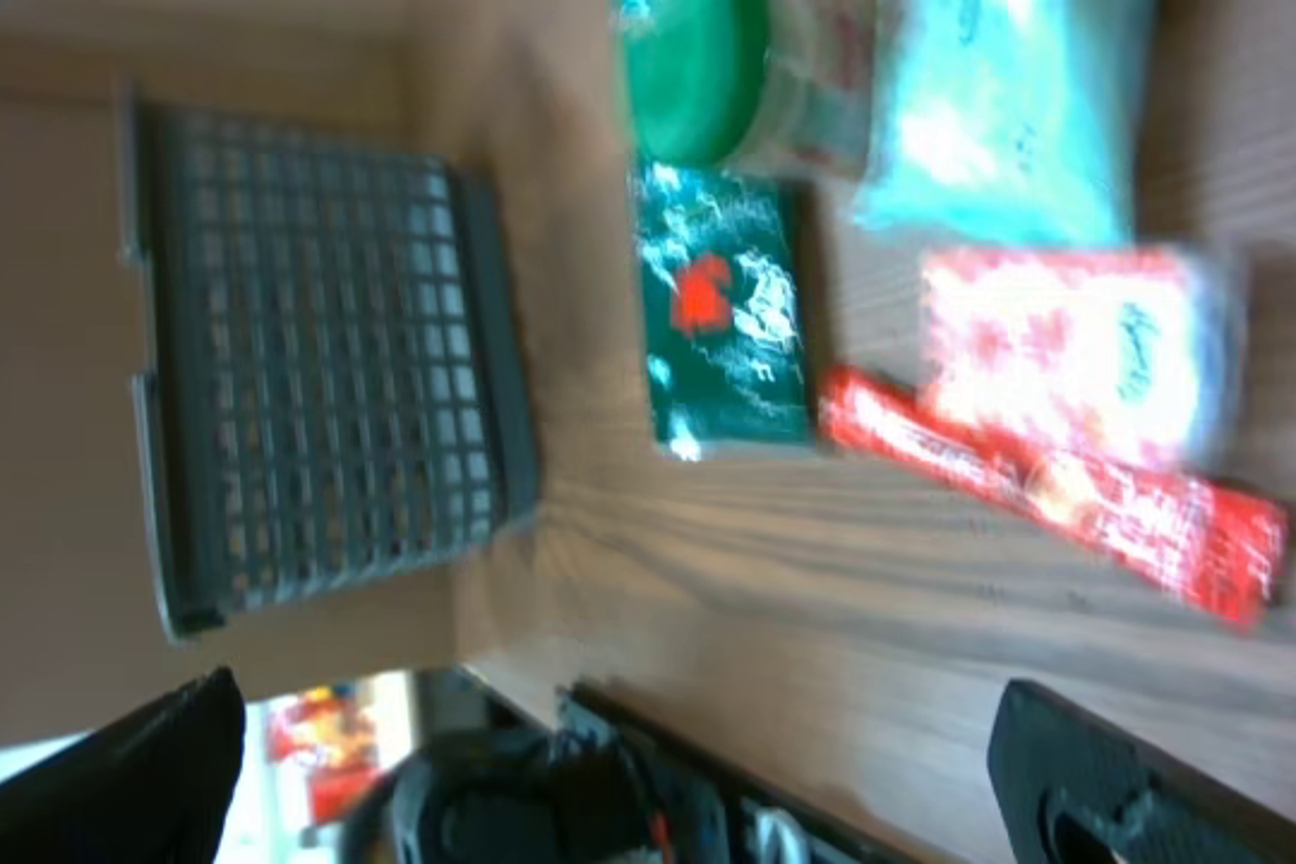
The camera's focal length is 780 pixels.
A grasp on the package @ x=1086, y=346 requires a jaw opening of about 5.1 centimetres.
The estimate for the length of the package @ x=1086, y=346 is 8.3 centimetres.
